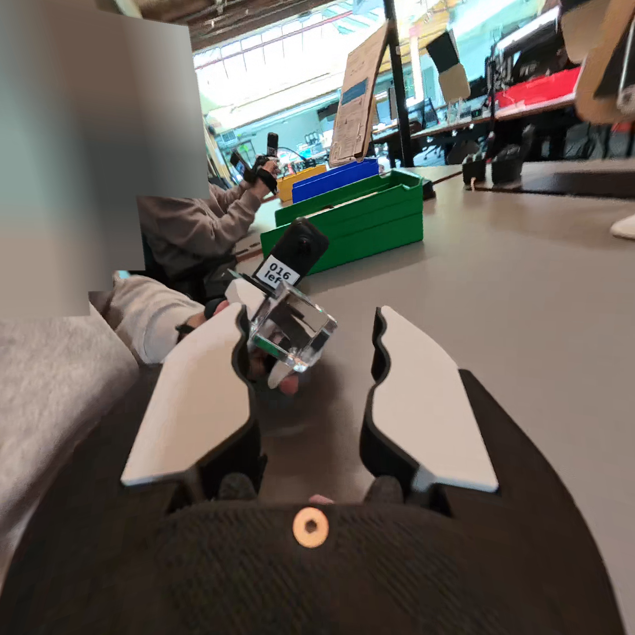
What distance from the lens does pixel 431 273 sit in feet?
1.350

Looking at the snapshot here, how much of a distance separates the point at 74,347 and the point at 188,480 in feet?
0.930

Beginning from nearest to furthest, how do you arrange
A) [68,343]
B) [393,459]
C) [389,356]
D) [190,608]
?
[190,608]
[393,459]
[389,356]
[68,343]

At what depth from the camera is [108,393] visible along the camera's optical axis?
0.280 meters

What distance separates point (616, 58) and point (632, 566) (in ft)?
1.410

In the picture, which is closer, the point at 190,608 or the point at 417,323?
the point at 190,608

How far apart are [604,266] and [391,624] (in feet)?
1.315

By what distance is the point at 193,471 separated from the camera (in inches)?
2.42

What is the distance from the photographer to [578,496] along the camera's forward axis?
154 mm

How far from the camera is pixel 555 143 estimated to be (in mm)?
1997

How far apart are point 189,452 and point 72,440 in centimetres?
25.3

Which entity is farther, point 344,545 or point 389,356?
point 389,356

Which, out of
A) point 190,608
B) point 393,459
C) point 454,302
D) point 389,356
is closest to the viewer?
point 190,608

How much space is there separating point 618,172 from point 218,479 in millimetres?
737

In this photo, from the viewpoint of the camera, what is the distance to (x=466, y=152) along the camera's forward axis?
2.497 metres

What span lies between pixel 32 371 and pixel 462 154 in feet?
10.098

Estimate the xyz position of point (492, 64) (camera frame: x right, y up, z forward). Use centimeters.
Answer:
(105.2, 151.9, 183.5)

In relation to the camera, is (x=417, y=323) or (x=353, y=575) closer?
(x=353, y=575)

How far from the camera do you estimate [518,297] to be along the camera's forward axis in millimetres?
308

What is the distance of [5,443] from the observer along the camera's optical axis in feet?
0.640

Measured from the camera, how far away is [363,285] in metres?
0.449

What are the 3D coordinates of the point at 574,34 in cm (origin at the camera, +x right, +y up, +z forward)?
(126.8, 139.1, 151.1)

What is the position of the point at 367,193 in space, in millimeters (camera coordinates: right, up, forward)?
(111, 272, 661)
